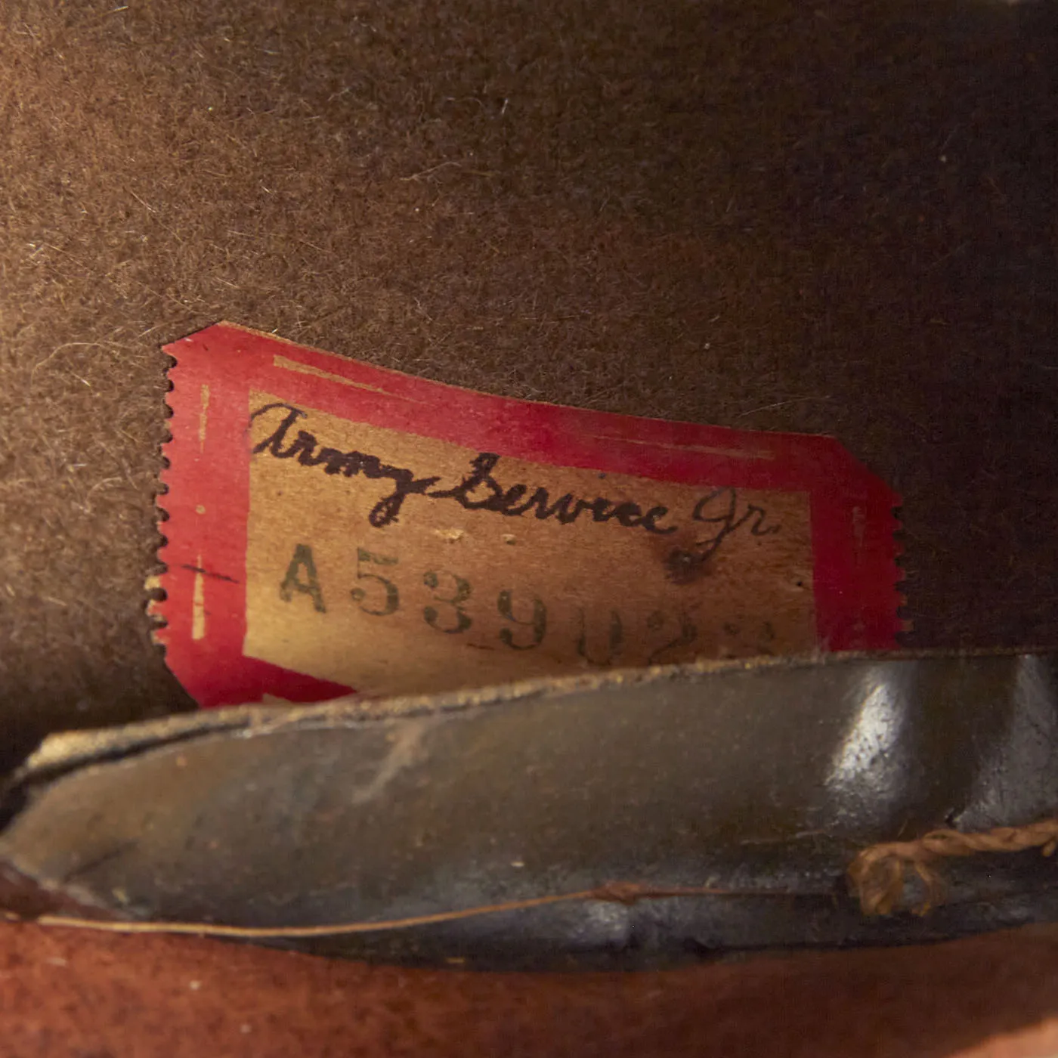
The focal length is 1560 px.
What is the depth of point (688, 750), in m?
0.082
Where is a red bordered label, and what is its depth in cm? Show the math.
Position in the image: (484, 536)
Edges: (162, 504), (897, 567)
Size in the image = sqrt((897 - 162)^2 + (567 - 504)^2) = 738 px
Real size ≈ 5.3 cm
Distance = focal length * real size / size in the image = 1560 * 5.3 / 738 = 11.2 cm
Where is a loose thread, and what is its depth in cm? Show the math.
Position in the image: (391, 923)
Edges: (37, 923), (783, 892)
Size in the image = sqrt((783 - 37)^2 + (923 - 892)^2) = 747 px
Real size ≈ 3.9 cm
Distance = focal length * real size / size in the image = 1560 * 3.9 / 747 = 8.1 cm
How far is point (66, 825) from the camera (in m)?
0.076
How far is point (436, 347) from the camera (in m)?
0.118
